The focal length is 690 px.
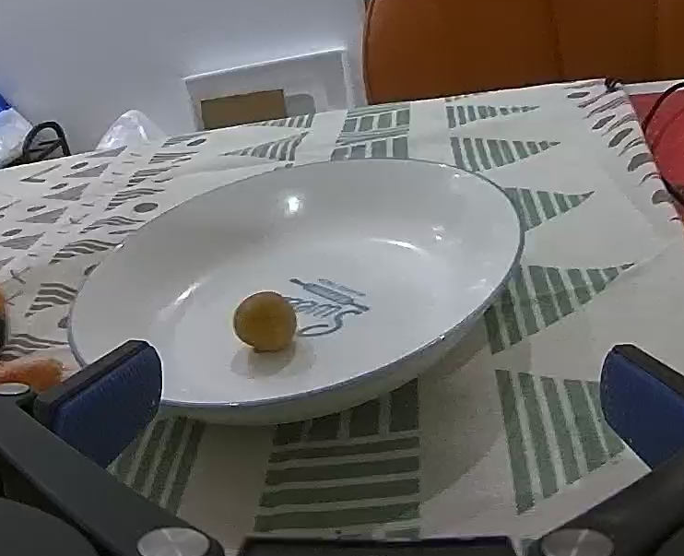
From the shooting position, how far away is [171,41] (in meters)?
1.81

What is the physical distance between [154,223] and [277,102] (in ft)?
4.98

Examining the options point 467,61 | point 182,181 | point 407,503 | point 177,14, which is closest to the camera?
point 407,503

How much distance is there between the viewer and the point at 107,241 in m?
0.43

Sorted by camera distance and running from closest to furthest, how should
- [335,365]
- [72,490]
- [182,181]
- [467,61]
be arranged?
[72,490] → [335,365] → [182,181] → [467,61]

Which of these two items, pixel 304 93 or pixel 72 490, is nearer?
pixel 72 490

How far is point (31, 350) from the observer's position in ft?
1.15

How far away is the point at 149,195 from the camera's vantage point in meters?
0.51

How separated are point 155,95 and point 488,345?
5.964 ft

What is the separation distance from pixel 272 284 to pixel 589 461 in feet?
0.62

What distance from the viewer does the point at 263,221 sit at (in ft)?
1.25

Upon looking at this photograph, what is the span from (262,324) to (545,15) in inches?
25.63

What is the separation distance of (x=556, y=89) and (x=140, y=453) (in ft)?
1.45

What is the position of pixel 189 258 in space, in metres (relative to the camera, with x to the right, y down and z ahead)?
(-0.082, -0.009, 0.364)

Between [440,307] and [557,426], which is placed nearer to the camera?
[557,426]

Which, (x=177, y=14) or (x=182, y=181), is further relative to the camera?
(x=177, y=14)

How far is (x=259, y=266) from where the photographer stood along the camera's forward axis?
0.37 m

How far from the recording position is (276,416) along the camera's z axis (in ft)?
0.76

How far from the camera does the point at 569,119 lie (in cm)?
46.9

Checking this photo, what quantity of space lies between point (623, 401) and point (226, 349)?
21.6 centimetres

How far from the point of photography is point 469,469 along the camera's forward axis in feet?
0.74

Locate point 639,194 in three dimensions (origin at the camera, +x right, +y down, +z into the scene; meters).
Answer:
(0.151, -0.040, 0.326)

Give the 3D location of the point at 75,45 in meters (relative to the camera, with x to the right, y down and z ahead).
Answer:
(-0.807, -0.669, 1.862)
